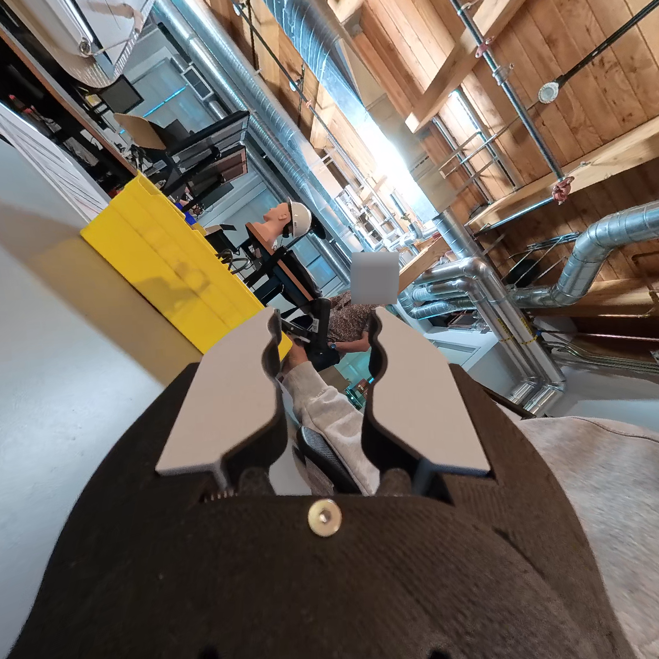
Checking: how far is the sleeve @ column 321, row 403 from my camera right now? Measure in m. 0.498 metres
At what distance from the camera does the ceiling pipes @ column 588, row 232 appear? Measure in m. 1.826 metres
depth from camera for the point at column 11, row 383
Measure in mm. 132 millimetres
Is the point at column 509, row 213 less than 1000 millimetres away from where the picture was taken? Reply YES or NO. NO
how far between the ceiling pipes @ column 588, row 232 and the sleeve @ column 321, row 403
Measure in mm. 2310 millimetres
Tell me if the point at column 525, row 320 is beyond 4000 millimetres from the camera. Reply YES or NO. NO
